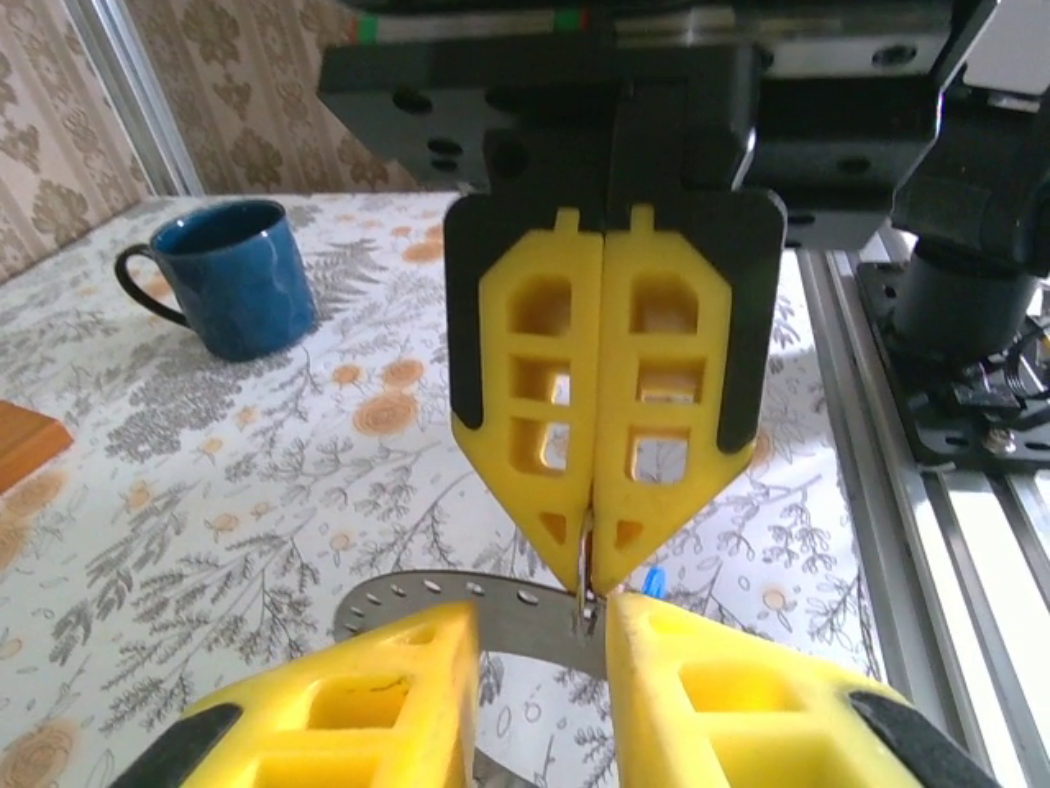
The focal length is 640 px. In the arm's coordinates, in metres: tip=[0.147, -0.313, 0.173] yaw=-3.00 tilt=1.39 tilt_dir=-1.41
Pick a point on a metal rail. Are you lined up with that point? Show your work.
Metal rail: at (919, 542)
Going straight down, the gripper lands: below the picture
Offset right in the picture ≈ 0.154 m
Offset up in the picture ≈ 0.134 m
Picture right, in the arm's axes = (cos(yaw), sin(yaw)) = (cos(-3.00), sin(-3.00)) = (-0.990, -0.141)
Picture up, in the arm's axes = (-sin(yaw), cos(yaw)) = (0.141, -0.990)
Move = offset right × picture right + offset up × picture up = 0.154 × (-0.990, -0.141) + 0.134 × (0.141, -0.990) = (-0.134, -0.154) m
New position = tip + move = (0.147, -0.313) + (-0.134, -0.154) = (0.013, -0.467) m
Distance to move = √((-0.134)² + (-0.154)²) = 0.204 m
Lined up (within 0.02 m)? 0.204 ≥ 0.02, so no
